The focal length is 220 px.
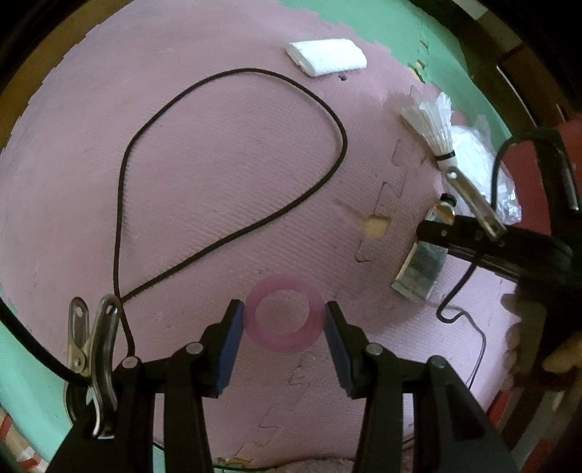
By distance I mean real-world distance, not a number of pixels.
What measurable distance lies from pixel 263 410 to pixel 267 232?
0.160 meters

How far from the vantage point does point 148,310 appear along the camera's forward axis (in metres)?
0.150

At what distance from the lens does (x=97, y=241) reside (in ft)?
0.469

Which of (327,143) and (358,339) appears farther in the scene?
(327,143)

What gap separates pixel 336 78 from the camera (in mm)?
178

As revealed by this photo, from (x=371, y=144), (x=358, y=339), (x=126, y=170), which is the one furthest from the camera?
(x=371, y=144)

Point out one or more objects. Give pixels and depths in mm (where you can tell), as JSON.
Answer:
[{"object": "pink ring", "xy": [284, 312]}, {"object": "pink mat", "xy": [218, 164], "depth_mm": 160}]

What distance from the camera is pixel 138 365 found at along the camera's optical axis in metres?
0.063

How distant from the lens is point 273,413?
0.541ft

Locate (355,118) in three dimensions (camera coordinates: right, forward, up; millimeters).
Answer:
(71, 180, 124)

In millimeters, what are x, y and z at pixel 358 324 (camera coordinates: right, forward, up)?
(66, 177, -66)

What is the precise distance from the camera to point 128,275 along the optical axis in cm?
14.8

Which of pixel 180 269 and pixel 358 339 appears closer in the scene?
pixel 358 339

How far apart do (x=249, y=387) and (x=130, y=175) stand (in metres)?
0.206

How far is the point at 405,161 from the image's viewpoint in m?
0.188

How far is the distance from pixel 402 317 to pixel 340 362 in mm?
139

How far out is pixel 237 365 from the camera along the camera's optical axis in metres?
0.161

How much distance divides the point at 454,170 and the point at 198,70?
11.23 inches
